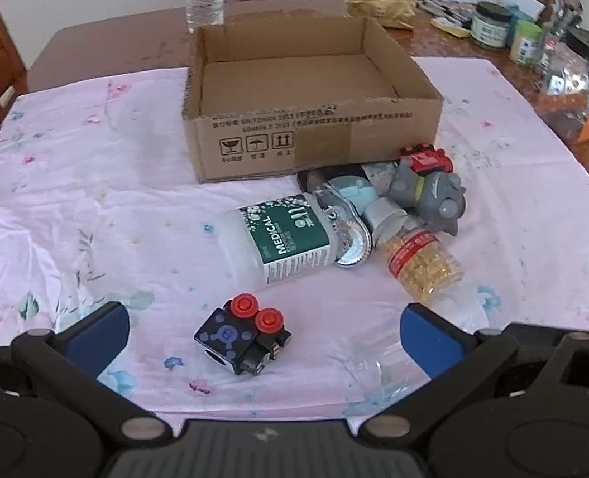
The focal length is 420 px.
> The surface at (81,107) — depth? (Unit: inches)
19
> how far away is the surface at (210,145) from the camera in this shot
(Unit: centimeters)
37
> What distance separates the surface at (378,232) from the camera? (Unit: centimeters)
33
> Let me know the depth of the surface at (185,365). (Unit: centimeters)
28
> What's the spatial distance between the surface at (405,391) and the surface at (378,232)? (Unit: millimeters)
128
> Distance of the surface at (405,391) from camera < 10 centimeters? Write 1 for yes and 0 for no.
0
